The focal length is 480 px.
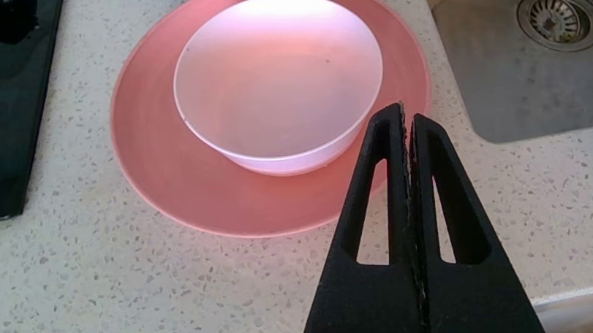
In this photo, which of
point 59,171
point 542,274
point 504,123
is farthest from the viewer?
point 504,123

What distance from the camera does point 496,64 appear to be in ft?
1.970

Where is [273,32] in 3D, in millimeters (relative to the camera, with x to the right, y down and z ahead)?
(-15, -90, 324)

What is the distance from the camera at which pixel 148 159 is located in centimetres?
30.4

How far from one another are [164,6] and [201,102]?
0.455 ft

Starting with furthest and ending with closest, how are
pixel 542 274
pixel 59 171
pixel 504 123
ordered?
pixel 504 123 > pixel 59 171 > pixel 542 274

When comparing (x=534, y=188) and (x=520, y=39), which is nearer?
(x=534, y=188)

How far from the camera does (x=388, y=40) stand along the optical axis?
319 mm

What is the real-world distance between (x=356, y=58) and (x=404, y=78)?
0.118ft

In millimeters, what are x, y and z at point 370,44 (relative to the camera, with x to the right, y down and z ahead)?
(44, -72, 279)

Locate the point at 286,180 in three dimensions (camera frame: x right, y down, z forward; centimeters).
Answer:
(-0.5, 0.9, 29.6)

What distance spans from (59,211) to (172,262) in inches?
3.36

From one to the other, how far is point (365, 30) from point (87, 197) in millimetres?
207

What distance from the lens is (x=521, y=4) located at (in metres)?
0.646

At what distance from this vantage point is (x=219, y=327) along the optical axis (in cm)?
27.9

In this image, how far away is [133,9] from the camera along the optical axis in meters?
0.395

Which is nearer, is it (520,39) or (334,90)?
(334,90)

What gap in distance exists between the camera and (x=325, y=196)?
0.939ft

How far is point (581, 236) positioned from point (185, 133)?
0.830 feet

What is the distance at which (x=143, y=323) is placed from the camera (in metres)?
0.288

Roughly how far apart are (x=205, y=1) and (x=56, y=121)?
135 millimetres

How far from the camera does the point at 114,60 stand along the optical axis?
37.4 cm

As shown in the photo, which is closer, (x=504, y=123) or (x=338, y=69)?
(x=338, y=69)
